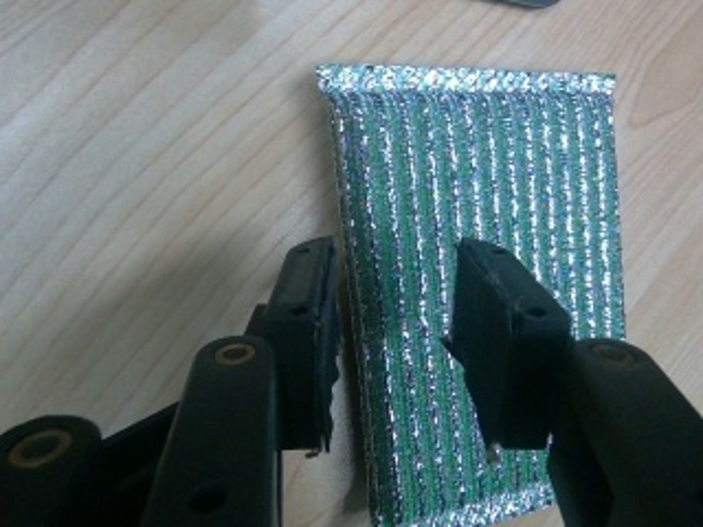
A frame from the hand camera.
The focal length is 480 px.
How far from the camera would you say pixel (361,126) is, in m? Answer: That's 0.115 m.
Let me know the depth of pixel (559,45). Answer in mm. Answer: The camera is 157 mm from pixel (559,45).
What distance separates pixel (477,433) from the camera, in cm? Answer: Approximately 12.8 cm.
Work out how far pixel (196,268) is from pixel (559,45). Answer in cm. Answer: 13.5 cm or so.
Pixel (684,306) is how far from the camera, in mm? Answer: 177 mm.
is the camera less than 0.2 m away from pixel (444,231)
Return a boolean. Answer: true
